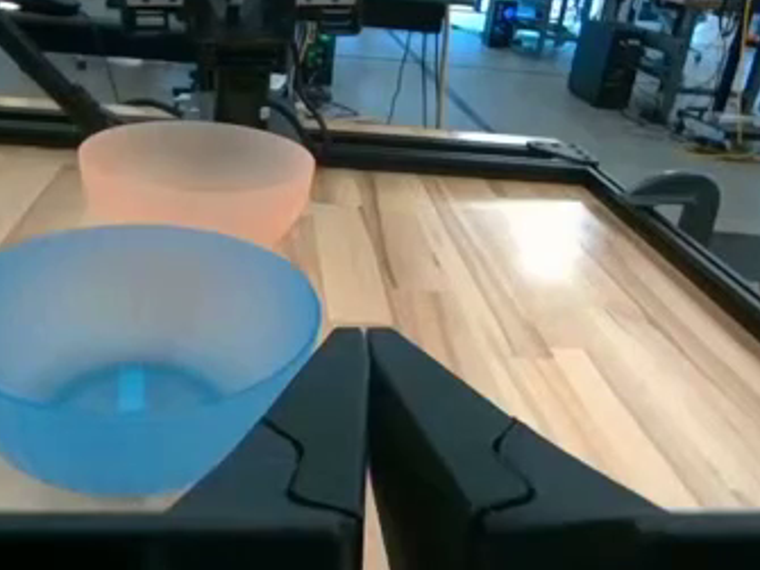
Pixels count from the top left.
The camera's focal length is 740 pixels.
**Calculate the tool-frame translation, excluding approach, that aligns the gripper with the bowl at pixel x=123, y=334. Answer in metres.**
Left 0.106 m; down 0.130 m.

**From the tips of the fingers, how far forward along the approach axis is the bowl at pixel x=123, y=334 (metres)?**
Roughly 0.243 m.

